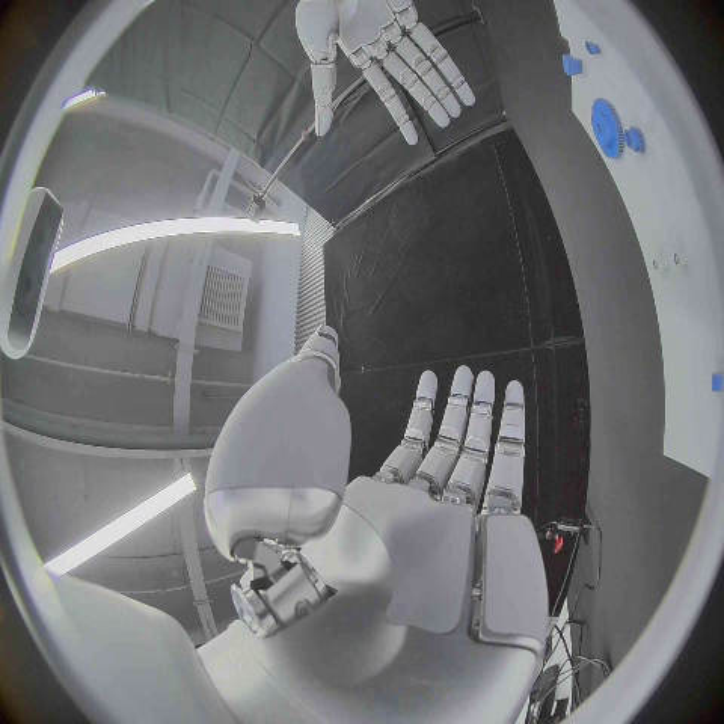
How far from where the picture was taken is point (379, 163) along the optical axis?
0.934m

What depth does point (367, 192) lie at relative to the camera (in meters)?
1.133

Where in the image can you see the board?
[664,300]

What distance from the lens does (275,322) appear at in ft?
6.937

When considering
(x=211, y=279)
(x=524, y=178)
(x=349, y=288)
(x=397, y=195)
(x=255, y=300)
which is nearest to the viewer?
(x=524, y=178)

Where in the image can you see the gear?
(608, 125)

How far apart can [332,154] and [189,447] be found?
203.0 cm

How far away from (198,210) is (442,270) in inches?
94.63

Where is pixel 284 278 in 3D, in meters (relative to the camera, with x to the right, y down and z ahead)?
(-0.864, -0.736, 2.059)

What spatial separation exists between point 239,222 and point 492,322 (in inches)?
64.76

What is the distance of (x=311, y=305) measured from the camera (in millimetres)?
1737

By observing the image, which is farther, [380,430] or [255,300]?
[255,300]

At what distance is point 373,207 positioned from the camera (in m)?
1.103

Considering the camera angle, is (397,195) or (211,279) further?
(211,279)

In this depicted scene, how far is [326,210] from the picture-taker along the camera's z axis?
1285 mm

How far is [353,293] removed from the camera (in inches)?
47.86

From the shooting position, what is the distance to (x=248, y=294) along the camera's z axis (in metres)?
2.070

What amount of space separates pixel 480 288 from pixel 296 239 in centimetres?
192.5

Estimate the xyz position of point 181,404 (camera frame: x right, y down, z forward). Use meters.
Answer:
(-1.500, 0.278, 1.284)
